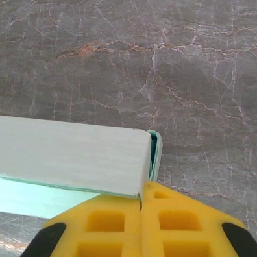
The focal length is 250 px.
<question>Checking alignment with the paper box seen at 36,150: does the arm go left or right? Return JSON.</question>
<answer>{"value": "left"}</answer>
